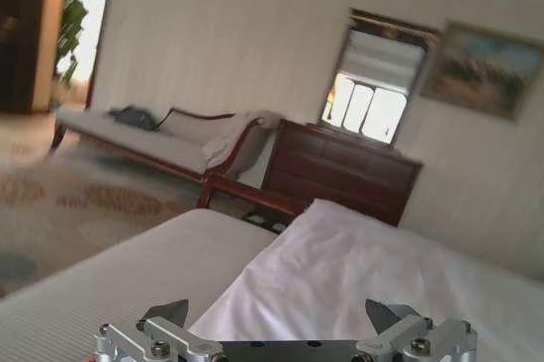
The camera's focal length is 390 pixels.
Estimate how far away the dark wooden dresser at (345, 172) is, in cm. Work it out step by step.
Actual size ≈ 113.0 cm
Opposite edges: (272, 152), (410, 190)
Apparent size = sqrt((410 - 272)^2 + (190 - 152)^2) = 143 px
Distance from the camera = focal length * actual size / apparent size = 390 * 113.0 / 143 = 308.2 cm
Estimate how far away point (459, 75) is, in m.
3.165
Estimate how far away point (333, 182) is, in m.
3.146
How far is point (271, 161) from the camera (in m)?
3.246
